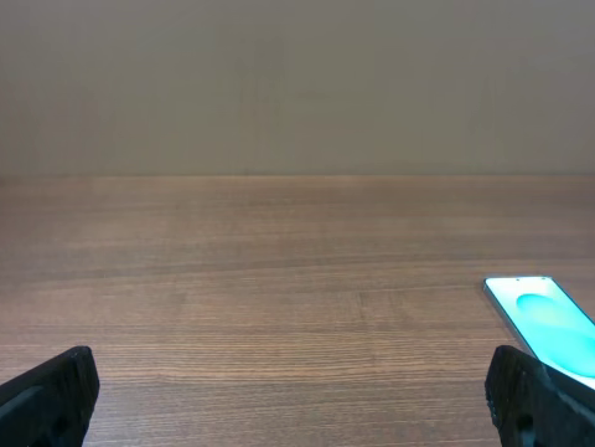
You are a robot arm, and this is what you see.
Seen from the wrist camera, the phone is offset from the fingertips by 22.2 centimetres to the right.
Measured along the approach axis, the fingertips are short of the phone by 18.8 centimetres.
